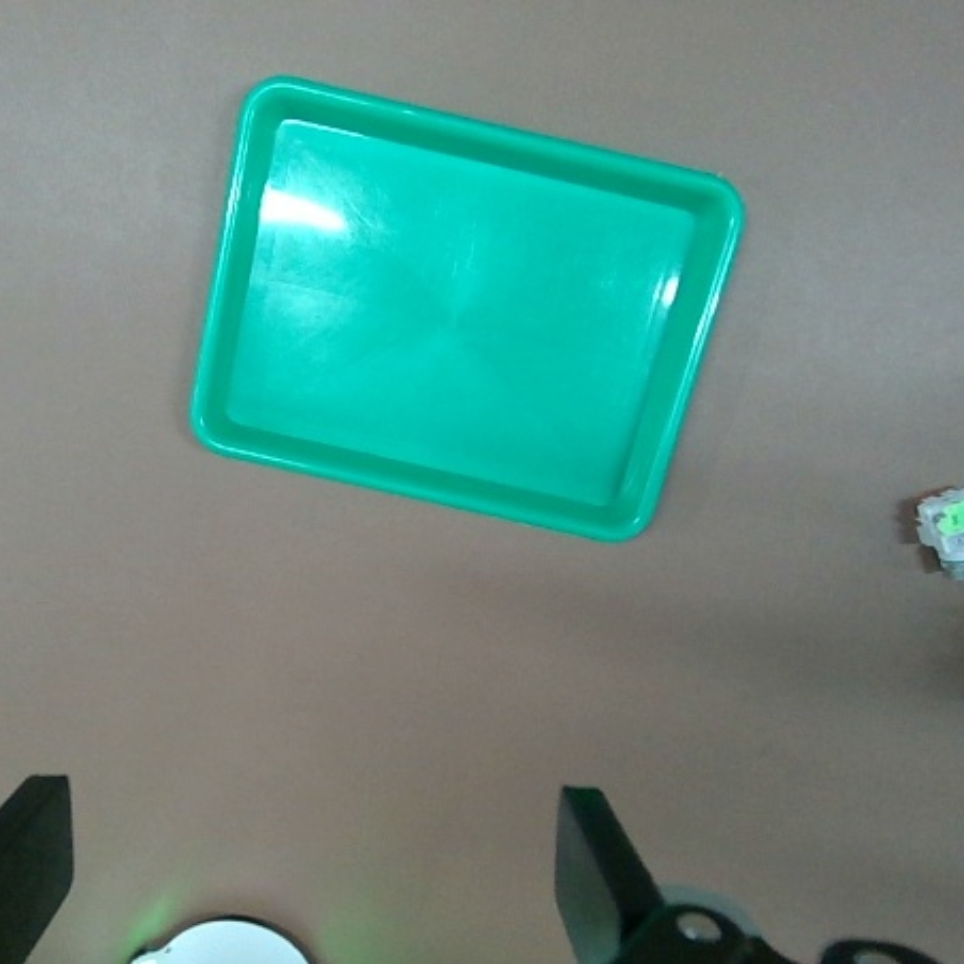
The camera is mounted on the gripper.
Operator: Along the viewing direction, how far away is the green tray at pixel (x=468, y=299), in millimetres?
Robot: 579
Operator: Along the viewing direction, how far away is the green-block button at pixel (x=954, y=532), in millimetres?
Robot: 578
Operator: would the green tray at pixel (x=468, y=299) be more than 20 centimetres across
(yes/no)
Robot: Yes.
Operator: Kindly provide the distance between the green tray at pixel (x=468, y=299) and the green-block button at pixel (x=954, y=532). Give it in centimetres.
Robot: 38.0
